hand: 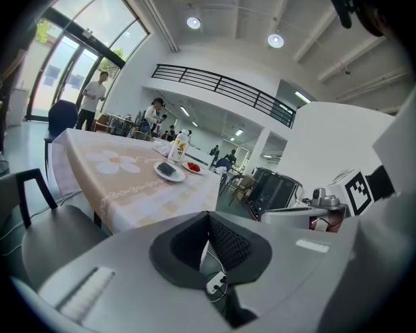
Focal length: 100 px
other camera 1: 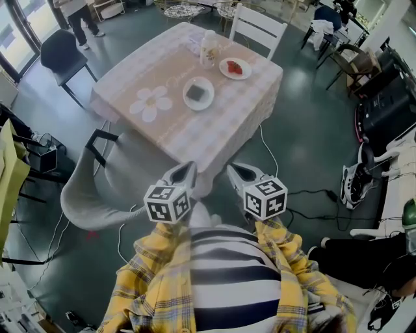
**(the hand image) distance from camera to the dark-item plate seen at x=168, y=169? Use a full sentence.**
The dark-item plate seen at x=168, y=169 lies at roughly 0.35 metres from the camera.

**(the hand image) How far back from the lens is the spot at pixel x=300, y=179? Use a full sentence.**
The estimated depth of the spot at pixel x=300, y=179 from the camera is 1.86 metres.

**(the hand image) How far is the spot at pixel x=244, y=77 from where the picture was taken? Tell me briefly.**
The depth of the spot at pixel x=244, y=77 is 2.81 metres.

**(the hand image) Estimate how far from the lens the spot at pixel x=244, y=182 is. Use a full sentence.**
The spot at pixel x=244, y=182 has a depth from the camera of 2.23 metres.

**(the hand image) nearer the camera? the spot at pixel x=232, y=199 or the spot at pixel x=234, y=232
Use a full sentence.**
Of the spot at pixel x=232, y=199 and the spot at pixel x=234, y=232, the shallower in depth is the spot at pixel x=234, y=232.

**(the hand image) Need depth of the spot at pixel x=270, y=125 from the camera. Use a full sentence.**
From the lens, the spot at pixel x=270, y=125 is about 2.83 metres away.

